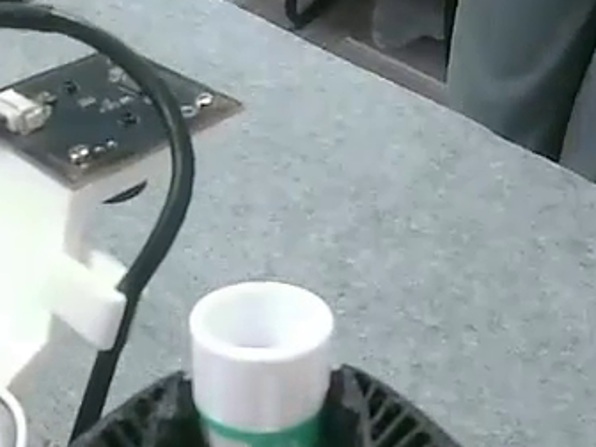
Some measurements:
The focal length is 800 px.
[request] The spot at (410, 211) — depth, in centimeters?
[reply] The camera is separated from the spot at (410, 211) by 49.0 centimeters.
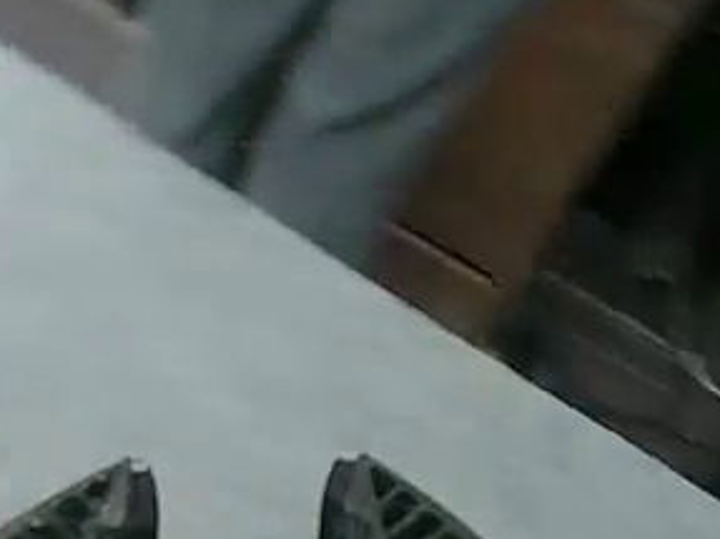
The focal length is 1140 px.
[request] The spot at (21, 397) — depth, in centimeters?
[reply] The camera is separated from the spot at (21, 397) by 45.8 centimeters.
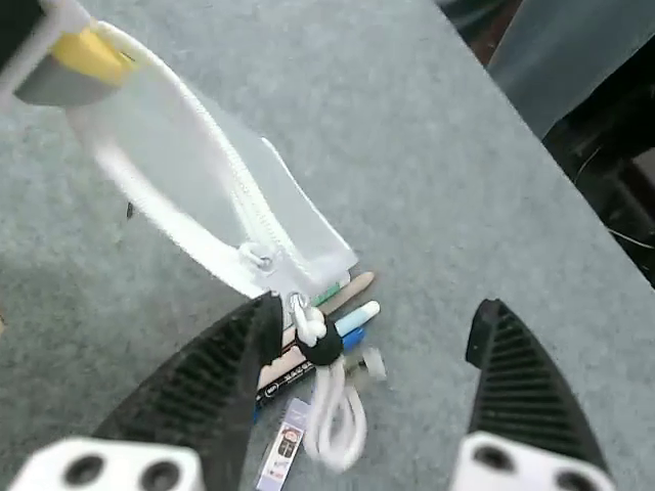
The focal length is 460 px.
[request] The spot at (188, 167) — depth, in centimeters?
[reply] The camera is separated from the spot at (188, 167) by 16.5 centimeters.
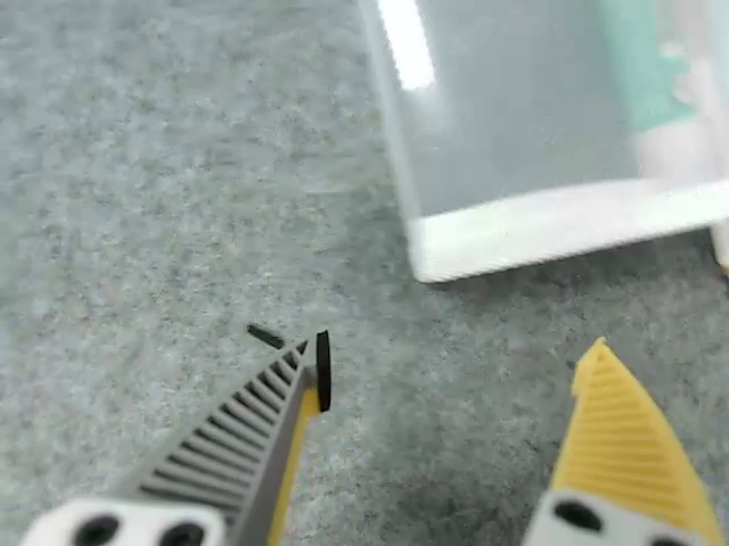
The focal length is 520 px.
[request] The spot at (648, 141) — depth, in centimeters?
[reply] The camera is separated from the spot at (648, 141) by 16.4 centimeters.
